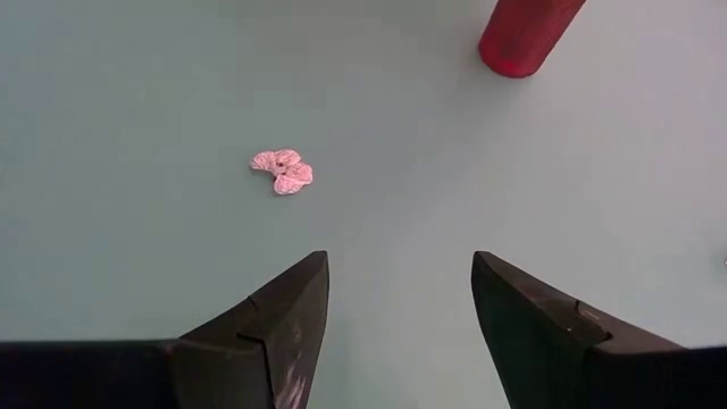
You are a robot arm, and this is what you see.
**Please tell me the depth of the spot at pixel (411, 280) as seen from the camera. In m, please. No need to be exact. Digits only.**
0.21

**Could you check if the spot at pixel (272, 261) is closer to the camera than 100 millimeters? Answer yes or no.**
No.

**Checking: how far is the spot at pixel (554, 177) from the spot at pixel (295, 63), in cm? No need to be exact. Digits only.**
20

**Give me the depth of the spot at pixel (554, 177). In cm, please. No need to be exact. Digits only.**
25

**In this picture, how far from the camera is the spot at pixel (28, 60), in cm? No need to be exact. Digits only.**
23

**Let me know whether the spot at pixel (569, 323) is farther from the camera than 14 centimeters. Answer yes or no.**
No.

